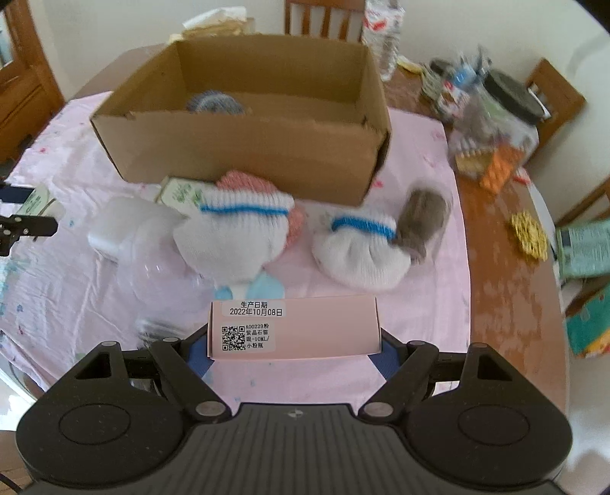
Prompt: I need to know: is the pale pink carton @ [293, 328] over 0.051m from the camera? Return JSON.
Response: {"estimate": true}

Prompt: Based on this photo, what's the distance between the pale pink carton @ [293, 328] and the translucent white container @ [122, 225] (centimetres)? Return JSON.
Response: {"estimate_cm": 20.3}

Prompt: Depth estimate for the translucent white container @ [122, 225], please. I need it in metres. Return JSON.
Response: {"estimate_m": 0.226}

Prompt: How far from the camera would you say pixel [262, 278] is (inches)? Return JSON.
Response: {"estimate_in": 8.2}

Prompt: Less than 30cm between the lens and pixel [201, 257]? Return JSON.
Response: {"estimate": true}

